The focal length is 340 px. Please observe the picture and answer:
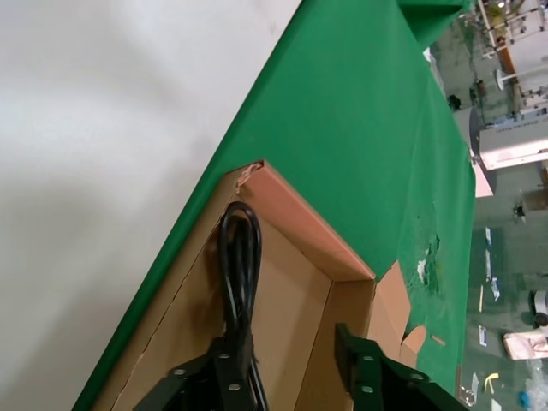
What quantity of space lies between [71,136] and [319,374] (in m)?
0.28

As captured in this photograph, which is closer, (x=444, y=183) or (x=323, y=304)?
(x=323, y=304)

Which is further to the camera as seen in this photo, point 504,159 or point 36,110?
point 504,159

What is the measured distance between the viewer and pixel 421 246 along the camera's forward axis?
1.822 feet

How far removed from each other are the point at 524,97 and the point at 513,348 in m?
4.24

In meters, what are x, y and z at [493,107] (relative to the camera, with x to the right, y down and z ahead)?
(3.279, -1.510, 4.997)

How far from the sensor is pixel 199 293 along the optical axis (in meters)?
0.25

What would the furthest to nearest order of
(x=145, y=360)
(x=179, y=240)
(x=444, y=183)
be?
(x=444, y=183), (x=179, y=240), (x=145, y=360)

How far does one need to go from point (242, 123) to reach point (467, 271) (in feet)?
1.99

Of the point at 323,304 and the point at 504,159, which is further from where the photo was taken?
the point at 504,159

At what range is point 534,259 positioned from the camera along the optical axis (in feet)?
16.81

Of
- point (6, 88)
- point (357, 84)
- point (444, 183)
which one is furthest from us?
point (444, 183)

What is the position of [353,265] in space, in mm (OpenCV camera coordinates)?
(76, 57, 329)

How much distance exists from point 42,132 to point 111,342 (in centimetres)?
13.0

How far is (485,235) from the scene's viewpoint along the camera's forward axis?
3.60 m

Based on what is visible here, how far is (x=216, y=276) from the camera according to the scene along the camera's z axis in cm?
26.5

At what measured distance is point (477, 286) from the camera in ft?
10.34

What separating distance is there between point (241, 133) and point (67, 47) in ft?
0.47

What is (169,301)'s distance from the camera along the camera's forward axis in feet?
0.63

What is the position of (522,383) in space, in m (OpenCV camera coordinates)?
(2.681, 1.906, 3.605)

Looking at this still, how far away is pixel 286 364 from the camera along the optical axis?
30.5cm

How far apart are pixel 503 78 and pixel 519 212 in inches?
89.35

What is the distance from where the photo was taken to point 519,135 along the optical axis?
8.540 feet
